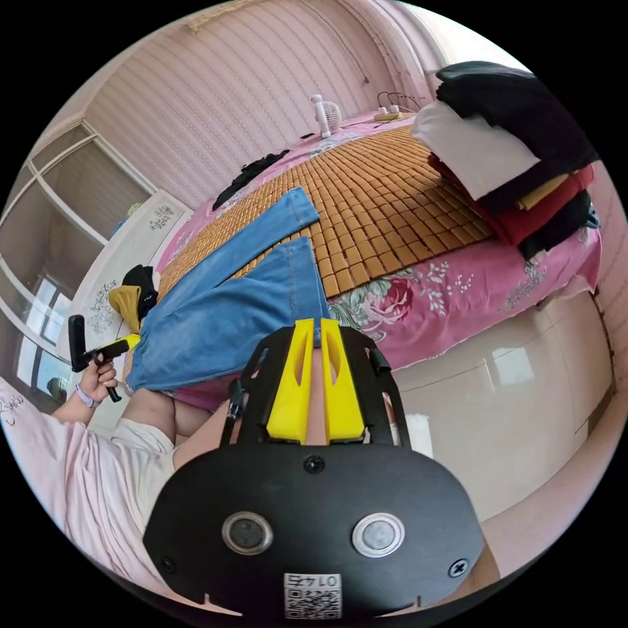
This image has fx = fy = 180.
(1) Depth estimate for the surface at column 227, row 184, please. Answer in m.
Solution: 1.565
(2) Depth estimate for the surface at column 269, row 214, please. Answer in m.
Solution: 0.504
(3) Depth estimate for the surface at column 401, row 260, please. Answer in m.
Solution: 0.239
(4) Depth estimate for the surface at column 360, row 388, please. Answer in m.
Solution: 0.072
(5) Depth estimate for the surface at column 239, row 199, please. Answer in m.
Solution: 0.883
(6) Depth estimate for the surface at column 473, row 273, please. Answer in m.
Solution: 0.192
